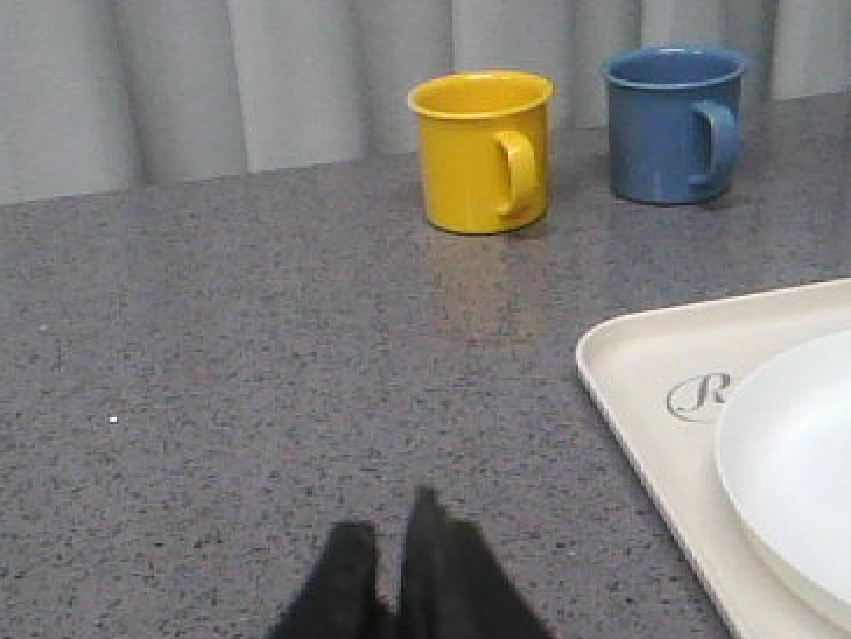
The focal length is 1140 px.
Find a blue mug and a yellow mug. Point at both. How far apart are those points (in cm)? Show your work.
Blue mug: pixel (670, 92), depth ≈ 58.5 cm
Yellow mug: pixel (483, 120), depth ≈ 57.1 cm
Offset across the image ≈ 9.7 cm
Depth offset = 58.5 - 57.1 = 1.4 cm
Distance = √(offset across the image² + depth offset²) = √(9.7² + 1.4²) = 9.8 cm
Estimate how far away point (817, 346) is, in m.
0.431
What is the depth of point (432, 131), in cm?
59.4
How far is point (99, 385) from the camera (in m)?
0.497
